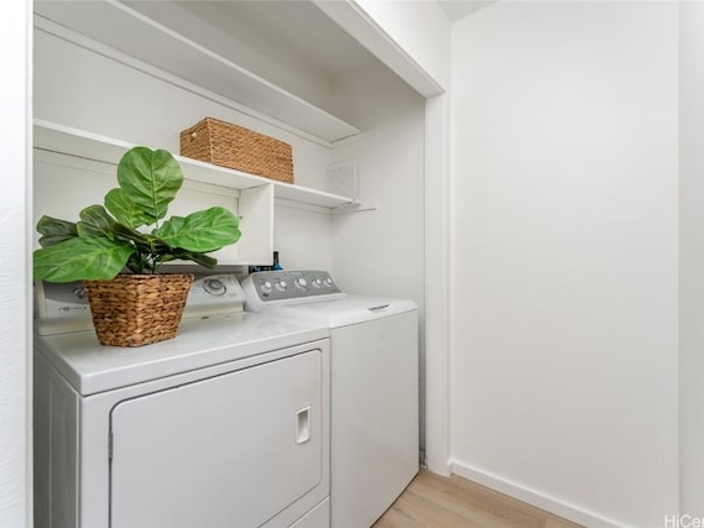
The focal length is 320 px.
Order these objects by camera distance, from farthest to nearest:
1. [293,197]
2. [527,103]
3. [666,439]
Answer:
[293,197] > [527,103] > [666,439]

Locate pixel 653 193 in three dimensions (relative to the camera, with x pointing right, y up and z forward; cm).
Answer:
(119, 28, 118)

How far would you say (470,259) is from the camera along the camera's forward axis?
1662 millimetres

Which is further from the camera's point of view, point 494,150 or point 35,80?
point 494,150

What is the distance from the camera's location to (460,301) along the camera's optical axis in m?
1.70

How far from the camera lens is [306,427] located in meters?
1.07

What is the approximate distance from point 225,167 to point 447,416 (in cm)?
167

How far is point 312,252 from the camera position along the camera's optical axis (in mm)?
2172

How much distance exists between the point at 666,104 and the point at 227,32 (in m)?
2.05

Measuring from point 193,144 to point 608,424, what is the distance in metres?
2.16

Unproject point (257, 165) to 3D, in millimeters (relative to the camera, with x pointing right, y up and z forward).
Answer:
(-437, 467, 1526)

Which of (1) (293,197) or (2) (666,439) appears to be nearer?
(2) (666,439)

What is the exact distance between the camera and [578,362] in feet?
4.43

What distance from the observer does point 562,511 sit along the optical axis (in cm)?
137

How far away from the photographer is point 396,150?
6.43 feet

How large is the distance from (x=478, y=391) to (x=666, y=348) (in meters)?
0.81

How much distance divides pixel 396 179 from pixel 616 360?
142 centimetres

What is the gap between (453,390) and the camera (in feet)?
5.68

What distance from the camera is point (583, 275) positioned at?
134 centimetres

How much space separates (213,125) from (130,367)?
1.06 metres

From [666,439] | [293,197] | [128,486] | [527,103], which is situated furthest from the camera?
[293,197]

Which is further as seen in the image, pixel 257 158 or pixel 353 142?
pixel 353 142

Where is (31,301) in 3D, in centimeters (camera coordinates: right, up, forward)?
(-54, -6, 57)
